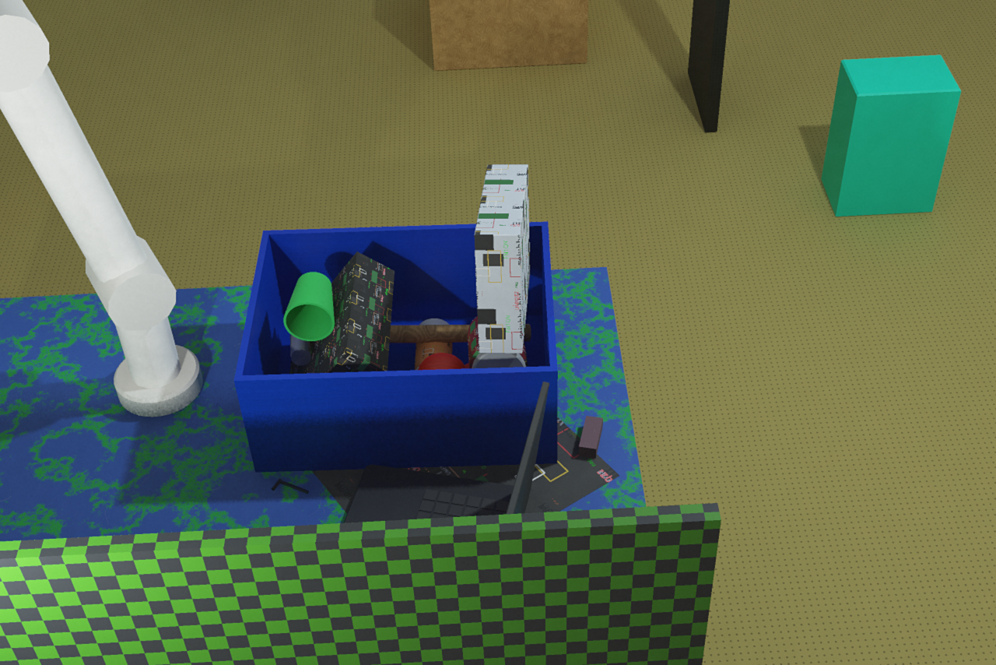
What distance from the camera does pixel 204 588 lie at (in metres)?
1.23

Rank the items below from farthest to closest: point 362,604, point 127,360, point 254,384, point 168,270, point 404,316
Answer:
point 168,270
point 404,316
point 127,360
point 254,384
point 362,604

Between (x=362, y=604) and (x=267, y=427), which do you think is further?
(x=267, y=427)

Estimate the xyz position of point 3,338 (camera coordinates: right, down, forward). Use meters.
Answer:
(-0.734, 0.009, 1.949)

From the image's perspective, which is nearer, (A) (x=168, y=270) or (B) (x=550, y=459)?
(B) (x=550, y=459)

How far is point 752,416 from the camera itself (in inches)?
105.52

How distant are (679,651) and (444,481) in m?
0.47

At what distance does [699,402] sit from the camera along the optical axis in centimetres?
271.6

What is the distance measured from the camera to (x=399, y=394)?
5.389ft

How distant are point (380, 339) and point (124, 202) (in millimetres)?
1792

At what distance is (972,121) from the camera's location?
3438 mm

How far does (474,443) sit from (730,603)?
85.1 centimetres

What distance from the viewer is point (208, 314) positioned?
77.76 inches

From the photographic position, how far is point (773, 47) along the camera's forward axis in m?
3.74

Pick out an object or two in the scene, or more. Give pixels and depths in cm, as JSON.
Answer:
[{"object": "cup", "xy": [310, 308], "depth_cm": 178.1}, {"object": "hex key", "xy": [289, 485], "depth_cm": 171.5}]

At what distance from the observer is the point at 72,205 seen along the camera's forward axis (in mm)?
1582

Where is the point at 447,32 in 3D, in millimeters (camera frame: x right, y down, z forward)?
(-140, -826, 3617)

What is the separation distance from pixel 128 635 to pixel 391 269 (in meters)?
0.70
